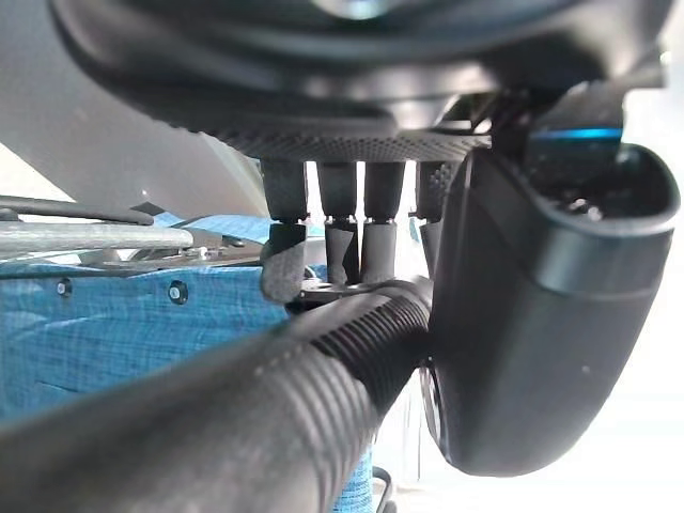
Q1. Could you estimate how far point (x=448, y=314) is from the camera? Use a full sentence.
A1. From where the picture was taken, point (x=448, y=314) is about 6.9 cm away.

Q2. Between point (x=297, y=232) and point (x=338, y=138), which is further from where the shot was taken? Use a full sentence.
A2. Comparing how far point (x=338, y=138) and point (x=297, y=232) are from the camera, the farther is point (x=297, y=232).

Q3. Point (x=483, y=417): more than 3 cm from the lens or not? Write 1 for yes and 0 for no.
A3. 1

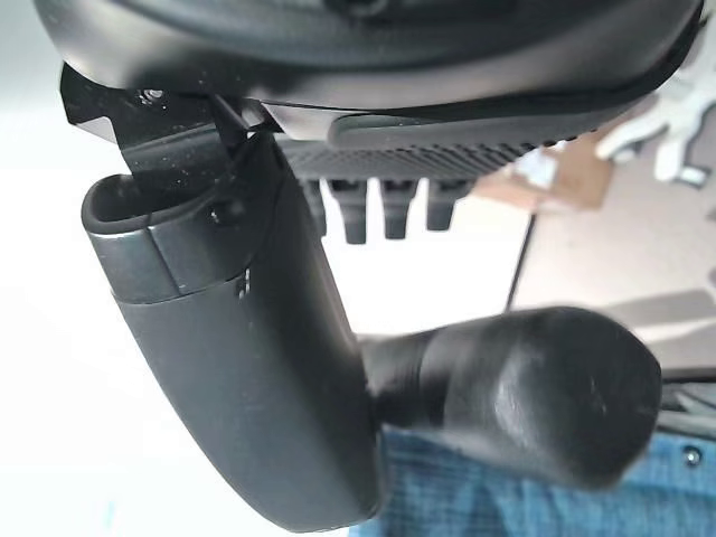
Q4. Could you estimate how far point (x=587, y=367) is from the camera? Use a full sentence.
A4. From where the picture was taken, point (x=587, y=367) is about 6.1 cm away.

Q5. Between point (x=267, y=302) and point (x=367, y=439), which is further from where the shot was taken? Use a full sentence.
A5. Comparing how far point (x=367, y=439) and point (x=267, y=302) are from the camera, the farther is point (x=367, y=439).

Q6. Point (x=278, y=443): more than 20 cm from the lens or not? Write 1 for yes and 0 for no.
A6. 0

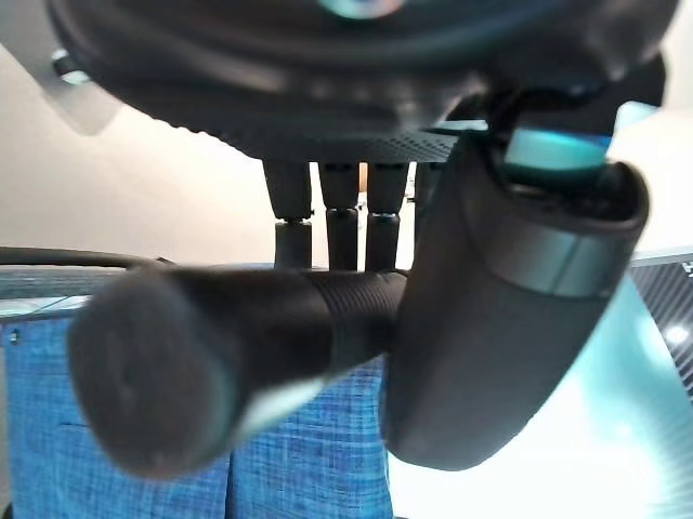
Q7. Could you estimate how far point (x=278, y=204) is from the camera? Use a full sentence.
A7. From where the picture was taken, point (x=278, y=204) is about 12.7 cm away.

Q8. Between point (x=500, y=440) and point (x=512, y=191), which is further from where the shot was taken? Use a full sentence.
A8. Comparing how far point (x=512, y=191) and point (x=500, y=440) are from the camera, the farther is point (x=500, y=440).

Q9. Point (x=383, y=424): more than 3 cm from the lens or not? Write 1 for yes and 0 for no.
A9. 1

